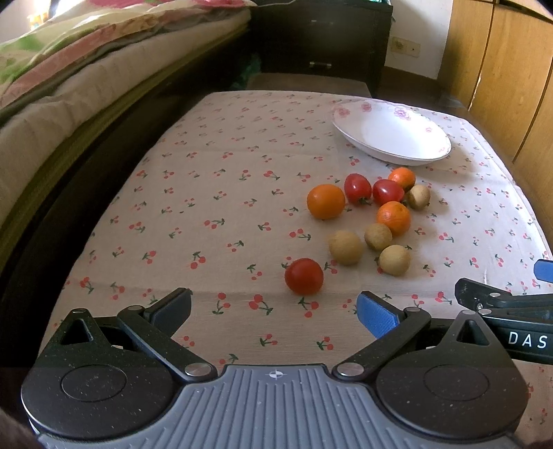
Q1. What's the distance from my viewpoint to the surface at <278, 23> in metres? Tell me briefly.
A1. About 0.806 meters from the camera.

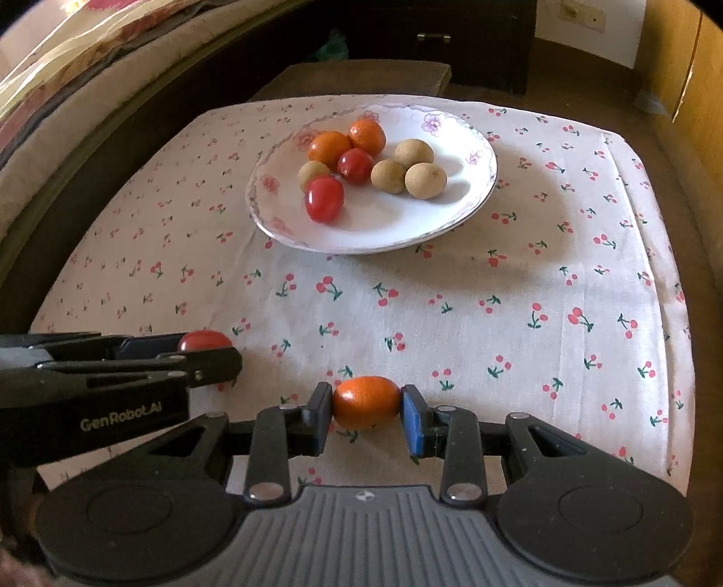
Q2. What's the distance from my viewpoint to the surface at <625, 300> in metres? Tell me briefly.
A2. About 0.176 meters from the camera.

